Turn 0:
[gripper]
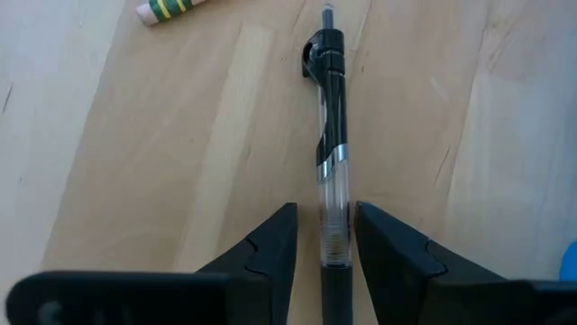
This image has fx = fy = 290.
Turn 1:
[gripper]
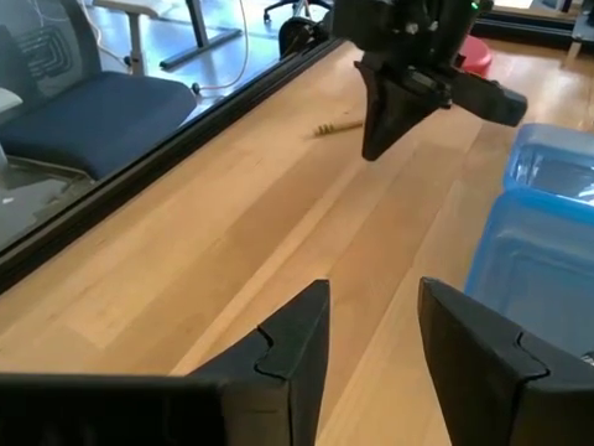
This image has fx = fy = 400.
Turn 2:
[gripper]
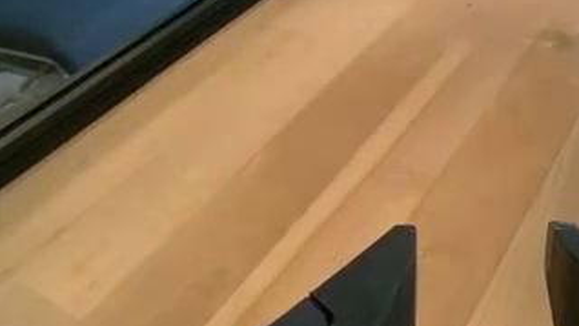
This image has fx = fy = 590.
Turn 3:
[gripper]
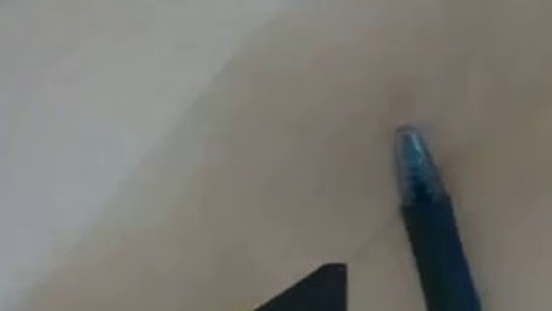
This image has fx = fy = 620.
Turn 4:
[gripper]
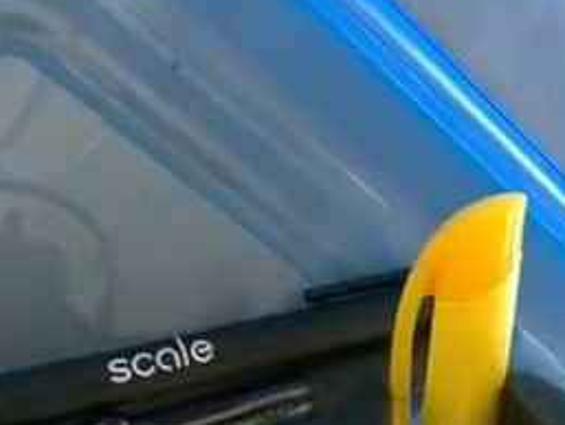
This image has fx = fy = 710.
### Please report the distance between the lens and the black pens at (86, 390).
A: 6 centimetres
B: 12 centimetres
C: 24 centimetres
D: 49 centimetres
B

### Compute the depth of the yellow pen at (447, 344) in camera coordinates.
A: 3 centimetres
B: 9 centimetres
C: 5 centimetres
B

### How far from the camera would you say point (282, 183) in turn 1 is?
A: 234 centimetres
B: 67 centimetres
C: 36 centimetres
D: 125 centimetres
C

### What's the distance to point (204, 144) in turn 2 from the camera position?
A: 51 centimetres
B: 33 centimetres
B

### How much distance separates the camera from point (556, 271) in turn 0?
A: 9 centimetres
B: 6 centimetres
A

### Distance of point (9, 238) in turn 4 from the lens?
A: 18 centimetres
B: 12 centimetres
B

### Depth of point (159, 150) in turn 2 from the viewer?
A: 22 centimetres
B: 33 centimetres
B

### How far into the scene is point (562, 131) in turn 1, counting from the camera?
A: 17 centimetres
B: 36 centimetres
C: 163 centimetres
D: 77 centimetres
B

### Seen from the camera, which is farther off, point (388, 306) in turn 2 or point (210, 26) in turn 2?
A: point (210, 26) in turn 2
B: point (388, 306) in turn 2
A

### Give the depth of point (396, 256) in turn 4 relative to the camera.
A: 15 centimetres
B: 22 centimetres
A

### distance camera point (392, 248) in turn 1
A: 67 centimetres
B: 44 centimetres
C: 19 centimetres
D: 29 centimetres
D

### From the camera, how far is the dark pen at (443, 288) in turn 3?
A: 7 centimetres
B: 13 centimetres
B

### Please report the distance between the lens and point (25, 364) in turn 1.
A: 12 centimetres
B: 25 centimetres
B

